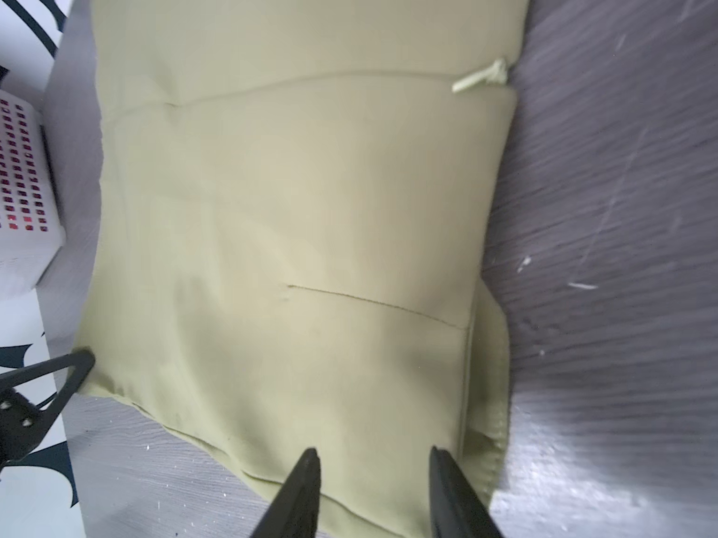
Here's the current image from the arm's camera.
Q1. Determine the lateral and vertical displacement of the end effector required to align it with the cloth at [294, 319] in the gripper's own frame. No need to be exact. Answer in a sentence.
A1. You point straight at the cloth at [294, 319] after moving 35mm left and 10mm up.

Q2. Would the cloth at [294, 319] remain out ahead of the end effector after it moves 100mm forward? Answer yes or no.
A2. No.

